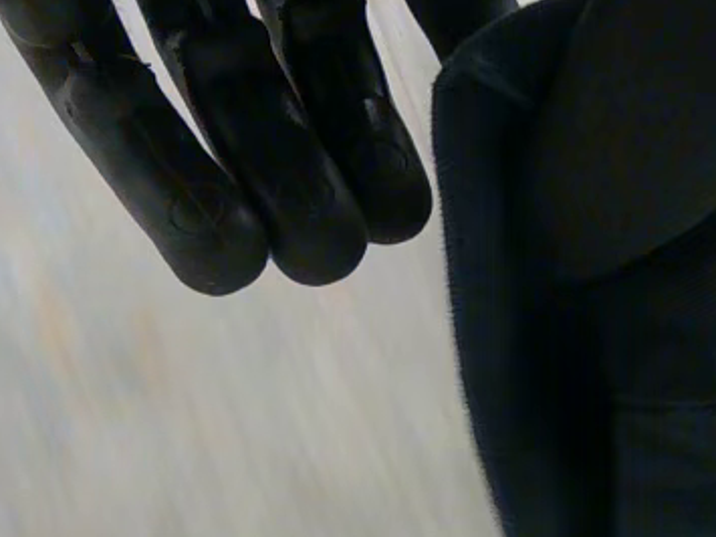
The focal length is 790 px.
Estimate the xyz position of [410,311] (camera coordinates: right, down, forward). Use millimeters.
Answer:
(36, 30, 541)

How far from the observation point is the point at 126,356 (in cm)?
52.3

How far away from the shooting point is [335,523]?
0.515 meters

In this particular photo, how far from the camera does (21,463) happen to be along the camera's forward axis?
1.662ft

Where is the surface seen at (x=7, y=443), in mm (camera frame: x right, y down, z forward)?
(-221, 110, 508)

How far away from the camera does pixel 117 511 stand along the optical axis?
0.505m

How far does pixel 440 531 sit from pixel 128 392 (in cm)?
22.5

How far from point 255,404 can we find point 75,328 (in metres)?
0.126

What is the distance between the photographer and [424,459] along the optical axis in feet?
1.727

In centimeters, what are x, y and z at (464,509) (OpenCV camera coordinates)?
(7.2, 16.3, 52.5)

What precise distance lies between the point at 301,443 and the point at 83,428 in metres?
0.139

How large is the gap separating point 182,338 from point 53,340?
81mm

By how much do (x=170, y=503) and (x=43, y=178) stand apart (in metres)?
0.230

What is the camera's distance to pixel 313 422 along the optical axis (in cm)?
52.4

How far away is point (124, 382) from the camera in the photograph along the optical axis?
0.520 m

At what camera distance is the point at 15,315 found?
1.715ft

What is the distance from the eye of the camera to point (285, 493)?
1.690 ft

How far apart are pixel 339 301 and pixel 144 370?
0.135 meters
